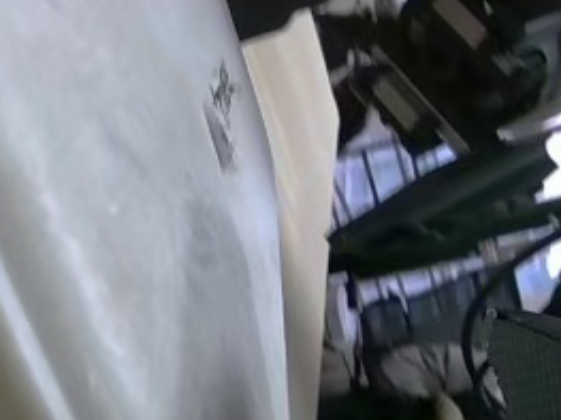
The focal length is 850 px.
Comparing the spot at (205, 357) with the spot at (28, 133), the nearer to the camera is the spot at (28, 133).
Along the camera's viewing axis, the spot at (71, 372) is 2.3 inches out.
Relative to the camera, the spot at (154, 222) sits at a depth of 3.1 inches.
